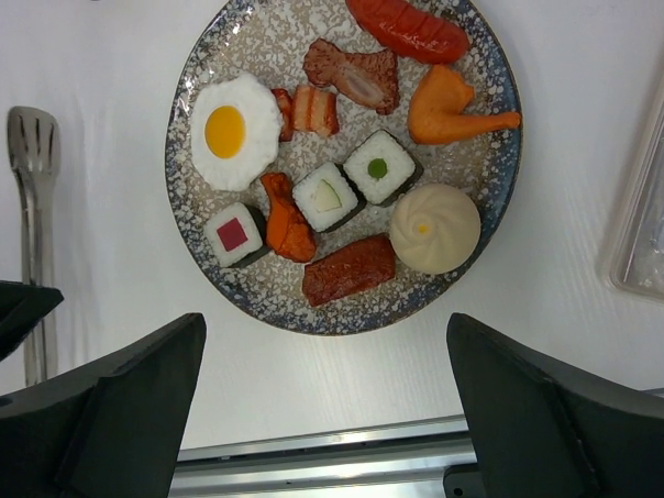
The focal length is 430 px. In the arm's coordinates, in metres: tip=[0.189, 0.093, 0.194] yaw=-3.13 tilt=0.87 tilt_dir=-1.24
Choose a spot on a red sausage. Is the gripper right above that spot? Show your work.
Red sausage: at (424, 37)
Spot straight below the gripper: (410, 282)
Gap right in the image ≈ 0.013 m
Gap up in the image ≈ 0.159 m
Image right, in the arm's axes = (cos(yaw), sin(yaw)) = (cos(-3.13), sin(-3.13)) = (-1.000, -0.012)
Image up, in the arm's axes = (-sin(yaw), cos(yaw)) = (0.012, -1.000)
Move = gap right × image right + gap up × image up = 0.013 × (-1.000, -0.012) + 0.159 × (0.012, -1.000) = (-0.011, -0.159) m
Target = tip + move = (0.189, 0.093) + (-0.011, -0.159) = (0.178, -0.066) m
Length of the move = √((-0.011)² + (-0.159)²) = 0.159 m
Lined up (within 0.02 m)? 0.159 ≥ 0.02, so no
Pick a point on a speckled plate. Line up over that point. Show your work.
Speckled plate: at (263, 37)
Spot straight below the gripper: (410, 282)
Gap right in the image ≈ -0.115 m
Gap up in the image ≈ 0.189 m
Image right, in the arm's axes = (cos(yaw), sin(yaw)) = (cos(-3.13), sin(-3.13)) = (-1.000, -0.012)
Image up, in the arm's axes = (-sin(yaw), cos(yaw)) = (0.012, -1.000)
Move = gap right × image right + gap up × image up = -0.115 × (-1.000, -0.012) + 0.189 × (0.012, -1.000) = (0.117, -0.188) m
Target = tip + move = (0.189, 0.093) + (0.117, -0.188) = (0.306, -0.095) m
Length of the move = √(0.117² + (-0.188)²) = 0.221 m
Lined up before the move (within 0.02 m)? 0.221 ≥ 0.02, so no
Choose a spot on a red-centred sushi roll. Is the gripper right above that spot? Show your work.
Red-centred sushi roll: at (235, 231)
Spot straight below the gripper: (410, 282)
Gap right in the image ≈ -0.129 m
Gap up in the image ≈ 0.038 m
Image right, in the arm's axes = (cos(yaw), sin(yaw)) = (cos(-3.13), sin(-3.13)) = (-1.000, -0.012)
Image up, in the arm's axes = (-sin(yaw), cos(yaw)) = (0.012, -1.000)
Move = gap right × image right + gap up × image up = -0.129 × (-1.000, -0.012) + 0.038 × (0.012, -1.000) = (0.129, -0.036) m
Target = tip + move = (0.189, 0.093) + (0.129, -0.036) = (0.318, 0.057) m
Length of the move = √(0.129² + (-0.036)²) = 0.134 m
Lined up (within 0.02 m)? 0.134 ≥ 0.02, so no
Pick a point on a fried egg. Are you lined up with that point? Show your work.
Fried egg: at (235, 115)
Spot straight below the gripper: (410, 282)
Gap right in the image ≈ -0.128 m
Gap up in the image ≈ 0.124 m
Image right, in the arm's axes = (cos(yaw), sin(yaw)) = (cos(-3.13), sin(-3.13)) = (-1.000, -0.012)
Image up, in the arm's axes = (-sin(yaw), cos(yaw)) = (0.012, -1.000)
Move = gap right × image right + gap up × image up = -0.128 × (-1.000, -0.012) + 0.124 × (0.012, -1.000) = (0.129, -0.122) m
Target = tip + move = (0.189, 0.093) + (0.129, -0.122) = (0.318, -0.029) m
Length of the move = √(0.129² + (-0.122)²) = 0.178 m
Lined up (within 0.02 m)? 0.178 ≥ 0.02, so no
